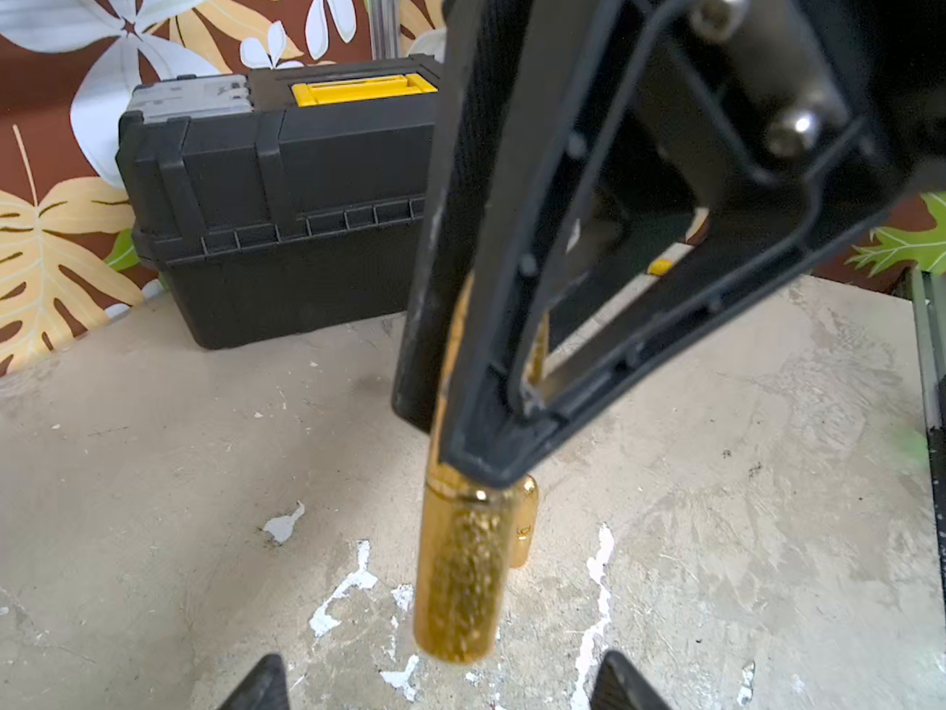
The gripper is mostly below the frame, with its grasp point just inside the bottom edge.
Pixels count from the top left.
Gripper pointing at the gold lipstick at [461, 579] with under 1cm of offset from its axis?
Nope
